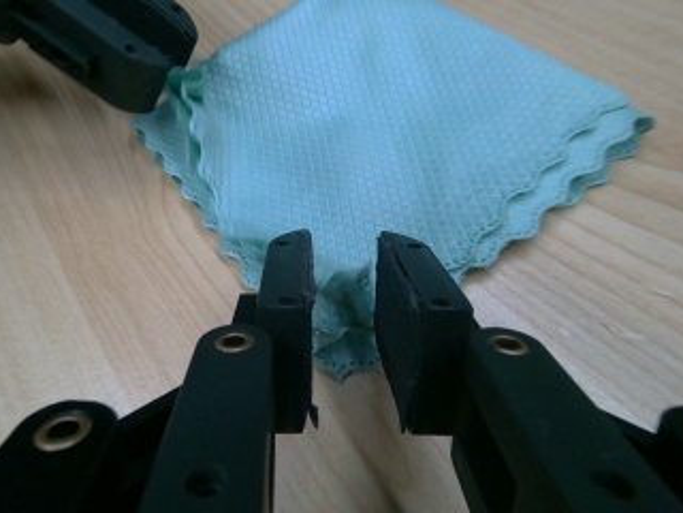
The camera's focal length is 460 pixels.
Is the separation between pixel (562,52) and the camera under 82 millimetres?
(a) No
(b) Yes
a
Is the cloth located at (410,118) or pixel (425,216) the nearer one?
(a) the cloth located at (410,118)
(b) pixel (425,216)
b
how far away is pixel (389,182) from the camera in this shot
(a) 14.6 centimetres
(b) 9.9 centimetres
a
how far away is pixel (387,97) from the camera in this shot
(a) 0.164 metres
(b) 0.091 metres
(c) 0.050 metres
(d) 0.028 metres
a
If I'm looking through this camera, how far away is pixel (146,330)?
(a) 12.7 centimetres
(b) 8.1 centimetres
a
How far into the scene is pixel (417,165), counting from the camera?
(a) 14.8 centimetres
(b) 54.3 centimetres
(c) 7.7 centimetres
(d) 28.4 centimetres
a
